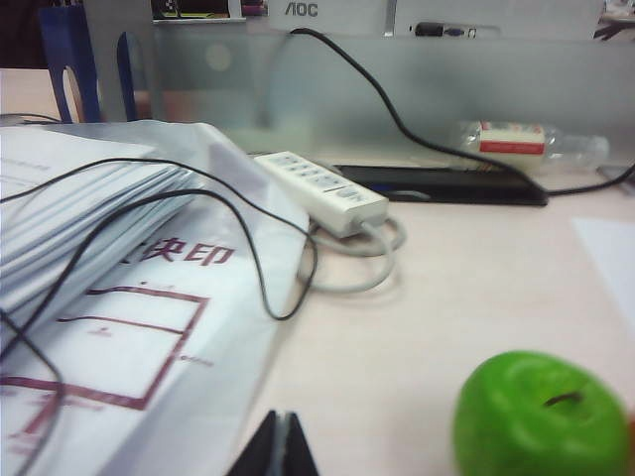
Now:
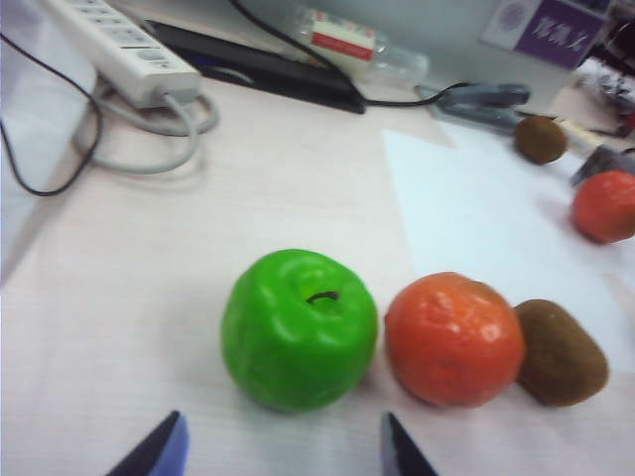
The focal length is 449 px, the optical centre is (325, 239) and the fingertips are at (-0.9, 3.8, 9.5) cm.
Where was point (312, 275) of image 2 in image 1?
[544, 377]
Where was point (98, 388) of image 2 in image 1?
out of view
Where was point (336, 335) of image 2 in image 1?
[589, 442]
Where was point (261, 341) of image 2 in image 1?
[504, 450]
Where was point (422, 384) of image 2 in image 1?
out of view
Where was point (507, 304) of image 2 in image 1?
out of view
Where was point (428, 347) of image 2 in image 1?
out of view
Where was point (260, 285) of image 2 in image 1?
[492, 390]
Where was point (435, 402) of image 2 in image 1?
out of view
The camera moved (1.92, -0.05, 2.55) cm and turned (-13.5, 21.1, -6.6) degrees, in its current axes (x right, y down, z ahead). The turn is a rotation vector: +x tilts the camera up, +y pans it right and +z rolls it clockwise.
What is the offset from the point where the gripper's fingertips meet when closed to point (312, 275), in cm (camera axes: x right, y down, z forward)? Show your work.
Match in image 1: (544, 377)
Lens distortion: small
Corrected for the turn = (544, 377) rotated by (13.5, -21.1, 6.6) degrees = (349, 271)
Parallax in x = 349 - 312 = 37 px
Pixels from centre = 349 - 325 = 24 px
Depth = (focal length * move right - pixels from centre * move ahead) / parallax = (449 * 1.92 - 24 * 2.55) / 37 = (862.08 - 61.2) / 37 = 800.88 / 37 = 21.6 cm
Right of the camera = (x - centre x) * depth / focal length = (312 - 325) * 21.6 / 449 = -0.6 cm
Down from the camera = (y - centre y) * depth / focal length = (275 - 239) * 21.6 / 449 = 1.7 cm
Offset = (right, down, depth) - fingertips = (-0.6, 1.7, 21.6) - (-0.9, 3.8, 9.5) = (0.3, -2.1, 12.1) cm
Between the fingers? no
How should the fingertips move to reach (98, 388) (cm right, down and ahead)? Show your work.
Match in image 1: out of view, so can't triangulate
Depth by eye: about 21.9 cm
Right of the camera = (x - centre x) * depth / focal length = (98 - 325) * 21.9 / 449 = -11.1 cm
Down from the camera = (y - centre y) * depth / focal length = (388 - 239) * 21.9 / 449 = 7.3 cm
Offset = (right, down, depth) - fingertips = (-11.1, 7.3, 21.9) - (-0.9, 3.8, 9.5) = (-10.2, 3.5, 12.4) cm
Between the fingers? no
